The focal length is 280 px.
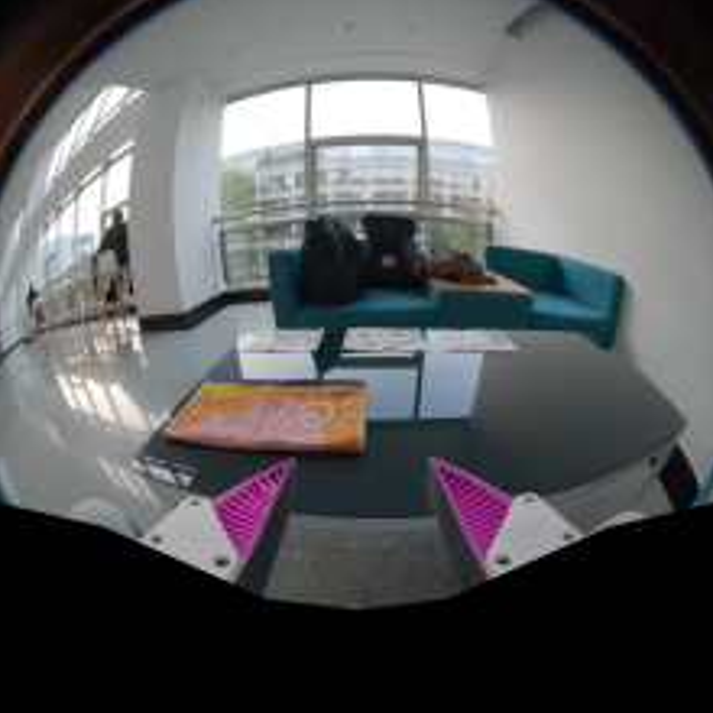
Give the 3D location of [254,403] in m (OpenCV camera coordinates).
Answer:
(-0.184, 0.085, 0.486)

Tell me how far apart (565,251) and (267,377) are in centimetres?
206.0

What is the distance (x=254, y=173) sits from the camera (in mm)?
2655

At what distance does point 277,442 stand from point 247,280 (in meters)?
3.215

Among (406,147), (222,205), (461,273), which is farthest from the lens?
(222,205)

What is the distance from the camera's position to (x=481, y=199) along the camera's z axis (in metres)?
2.576

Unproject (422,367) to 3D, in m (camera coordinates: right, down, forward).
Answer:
(0.145, 0.025, 0.609)

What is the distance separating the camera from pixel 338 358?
2.178ft

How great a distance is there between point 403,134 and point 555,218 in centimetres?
192.7

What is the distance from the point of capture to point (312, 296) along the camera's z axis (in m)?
1.194

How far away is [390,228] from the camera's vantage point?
1471mm

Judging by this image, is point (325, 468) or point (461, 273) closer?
point (325, 468)

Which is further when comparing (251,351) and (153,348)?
(153,348)

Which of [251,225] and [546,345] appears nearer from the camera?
[546,345]

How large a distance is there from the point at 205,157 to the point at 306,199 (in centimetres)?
135.4

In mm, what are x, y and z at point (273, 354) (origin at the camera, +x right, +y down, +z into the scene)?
(-205, -4, 686)

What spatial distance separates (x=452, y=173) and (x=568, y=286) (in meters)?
1.948

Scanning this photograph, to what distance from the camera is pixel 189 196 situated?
2.180 metres

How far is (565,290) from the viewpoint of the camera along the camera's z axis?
1419 mm

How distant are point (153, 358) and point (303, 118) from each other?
9.723 ft

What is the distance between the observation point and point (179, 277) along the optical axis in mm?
2307

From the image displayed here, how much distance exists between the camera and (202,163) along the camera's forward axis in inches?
86.88

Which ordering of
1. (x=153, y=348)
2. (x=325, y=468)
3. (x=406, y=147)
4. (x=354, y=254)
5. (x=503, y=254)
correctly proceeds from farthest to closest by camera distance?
1. (x=406, y=147)
2. (x=153, y=348)
3. (x=503, y=254)
4. (x=354, y=254)
5. (x=325, y=468)
